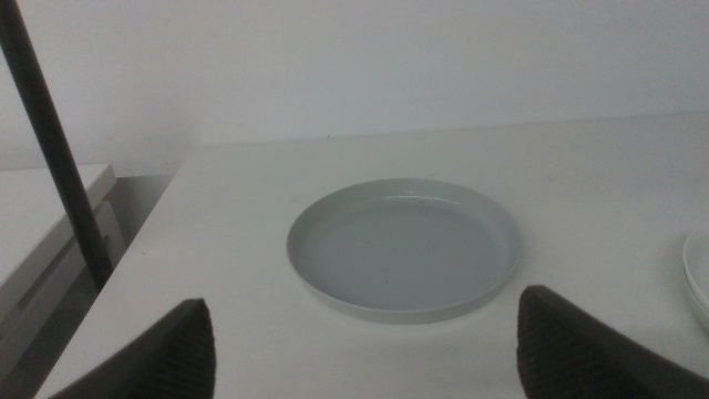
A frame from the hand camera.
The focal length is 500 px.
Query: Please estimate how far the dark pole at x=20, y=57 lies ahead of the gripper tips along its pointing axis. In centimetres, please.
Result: 28.3 cm from the fingertips.
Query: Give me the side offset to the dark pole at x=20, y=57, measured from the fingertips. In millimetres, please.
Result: Maybe 246 mm left.
